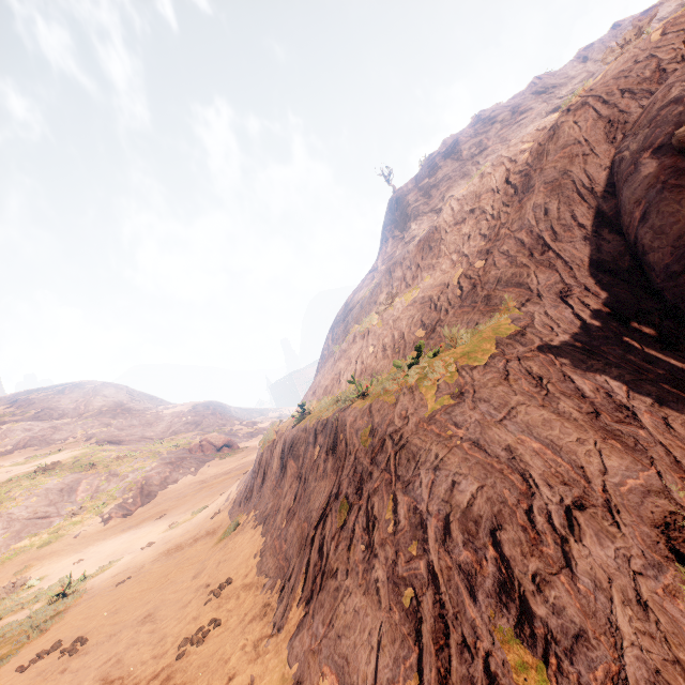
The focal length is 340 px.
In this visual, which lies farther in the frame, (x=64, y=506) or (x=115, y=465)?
(x=115, y=465)

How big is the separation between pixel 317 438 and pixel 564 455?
5763 mm

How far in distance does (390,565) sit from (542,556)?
1.49m

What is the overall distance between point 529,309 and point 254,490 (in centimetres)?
986

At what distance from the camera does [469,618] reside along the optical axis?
2.99 metres

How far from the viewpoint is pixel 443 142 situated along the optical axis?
119 ft

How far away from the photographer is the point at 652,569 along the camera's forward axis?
2885 millimetres

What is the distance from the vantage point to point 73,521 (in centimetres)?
2344

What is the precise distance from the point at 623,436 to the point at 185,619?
26.4 ft

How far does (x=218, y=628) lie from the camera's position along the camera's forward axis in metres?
5.75

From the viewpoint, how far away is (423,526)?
372 centimetres

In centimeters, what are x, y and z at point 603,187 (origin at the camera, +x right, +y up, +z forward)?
(571, 339, 750)

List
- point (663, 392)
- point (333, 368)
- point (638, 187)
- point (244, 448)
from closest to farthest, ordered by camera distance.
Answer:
point (663, 392), point (638, 187), point (333, 368), point (244, 448)

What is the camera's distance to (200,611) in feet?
21.6

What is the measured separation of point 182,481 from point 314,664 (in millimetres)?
31490

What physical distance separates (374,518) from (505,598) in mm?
1726

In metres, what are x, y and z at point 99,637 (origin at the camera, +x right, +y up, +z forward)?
(-5.32, -6.44, 7.48)

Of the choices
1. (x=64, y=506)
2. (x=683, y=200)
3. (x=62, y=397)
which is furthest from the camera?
(x=62, y=397)

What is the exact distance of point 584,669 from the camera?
251 centimetres

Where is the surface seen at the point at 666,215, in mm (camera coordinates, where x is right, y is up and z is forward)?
(5616, 2200, 5941)

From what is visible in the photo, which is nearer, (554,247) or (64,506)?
(554,247)

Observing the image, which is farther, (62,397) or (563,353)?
(62,397)

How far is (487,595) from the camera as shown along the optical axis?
3035mm
